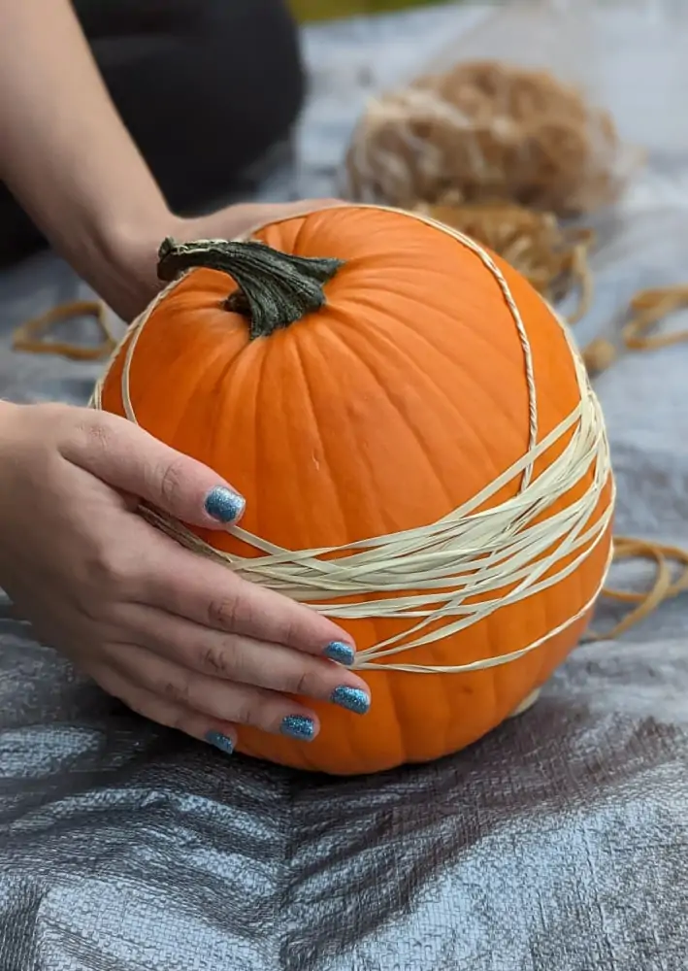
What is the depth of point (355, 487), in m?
0.577
